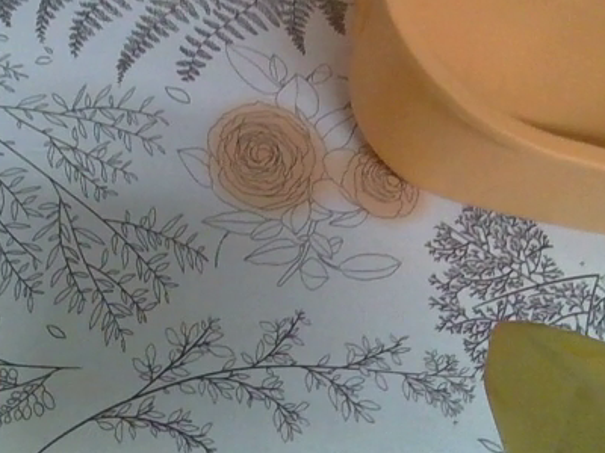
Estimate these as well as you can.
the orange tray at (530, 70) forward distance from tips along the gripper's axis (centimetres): 14.6
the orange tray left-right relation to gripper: right
